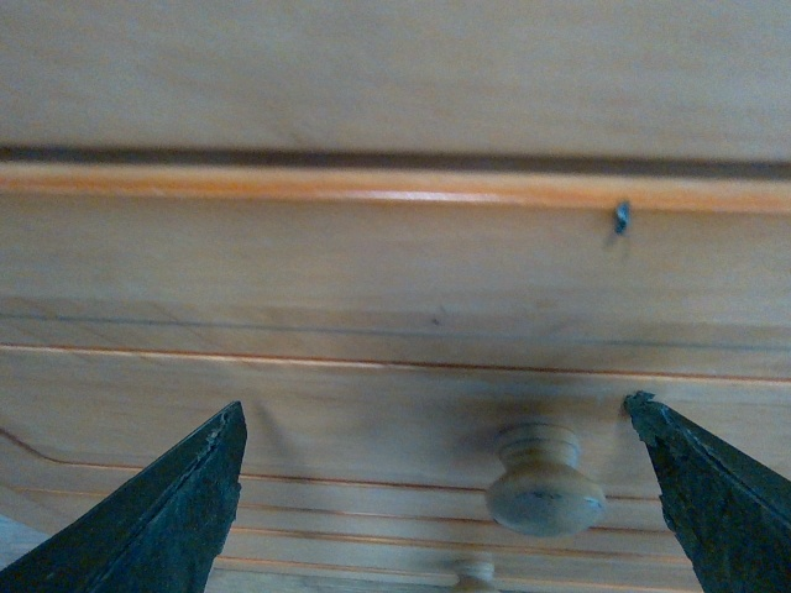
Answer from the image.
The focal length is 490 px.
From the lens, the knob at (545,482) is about 0.099 metres away.
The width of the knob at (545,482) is 0.022 metres.
